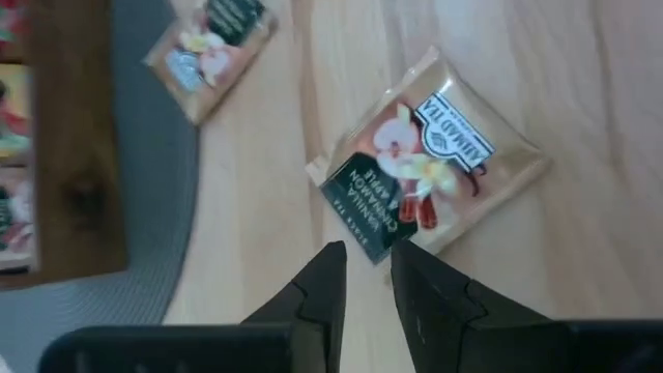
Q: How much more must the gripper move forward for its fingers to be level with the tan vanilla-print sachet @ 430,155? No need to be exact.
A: Approx. 3 centimetres.
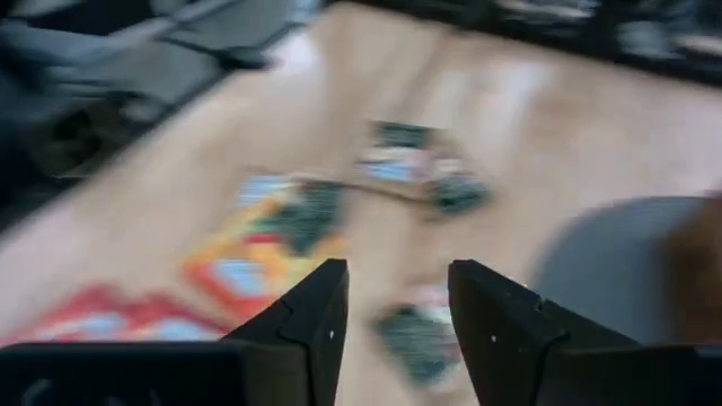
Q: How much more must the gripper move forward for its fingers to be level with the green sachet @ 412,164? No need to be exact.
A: Approx. 19 centimetres.
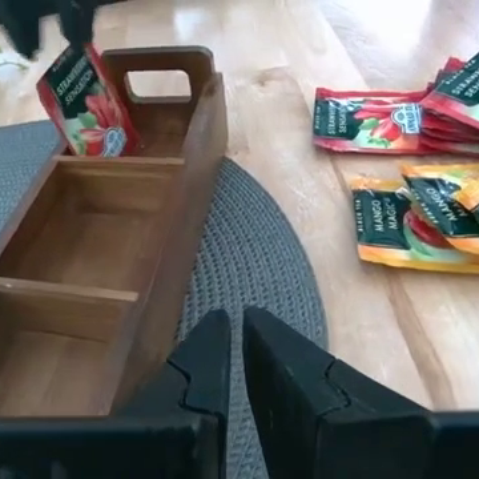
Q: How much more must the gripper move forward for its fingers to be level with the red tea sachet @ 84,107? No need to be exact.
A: Approx. 15 centimetres.
